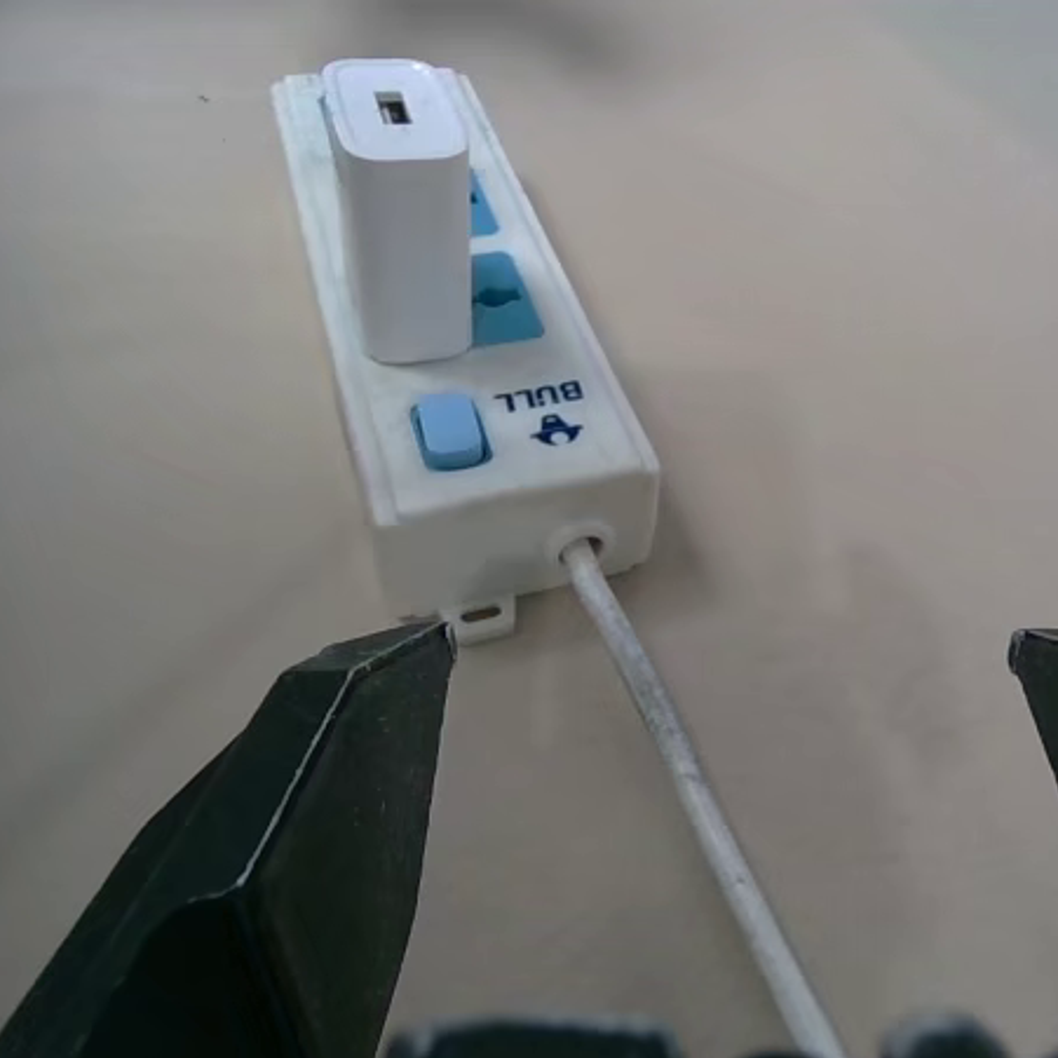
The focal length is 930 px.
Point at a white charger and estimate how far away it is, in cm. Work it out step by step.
Location: (399, 139)
Opposite edges: (386, 58), (430, 360)
Apparent size = sqrt((430 - 386)^2 + (360 - 58)^2) = 305 px
Physical size ≈ 5.8 cm
Distance from the camera = focal length * physical size / apparent size = 930 * 5.8 / 305 = 17.7 cm
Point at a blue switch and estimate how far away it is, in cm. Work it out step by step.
Location: (446, 423)
Opposite edges: (417, 440), (480, 421)
Apparent size = sqrt((480 - 417)^2 + (440 - 421)^2) = 66 px
Physical size ≈ 1.2 cm
Distance from the camera = focal length * physical size / apparent size = 930 * 1.2 / 66 = 16.9 cm
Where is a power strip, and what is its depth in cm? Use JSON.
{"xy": [477, 510], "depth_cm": 17.0}
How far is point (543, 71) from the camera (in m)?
0.333
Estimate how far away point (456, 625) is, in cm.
19.8
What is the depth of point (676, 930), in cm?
15.4
